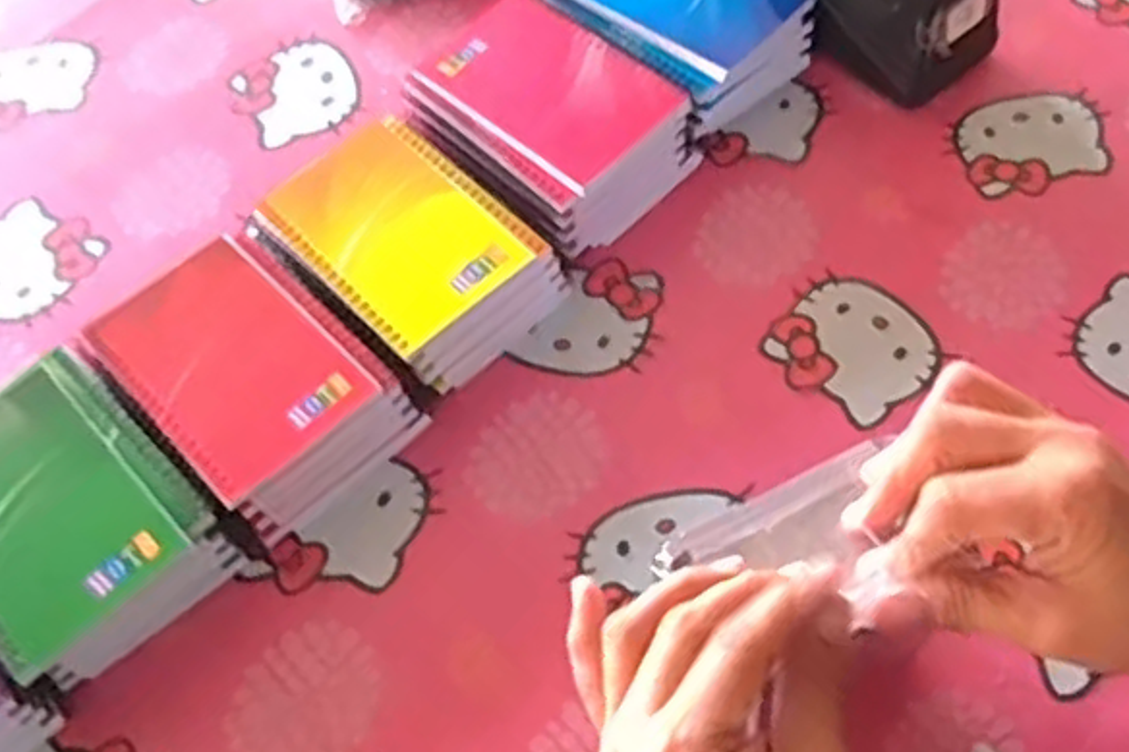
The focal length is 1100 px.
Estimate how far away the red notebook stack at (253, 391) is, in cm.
53.0
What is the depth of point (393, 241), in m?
0.543
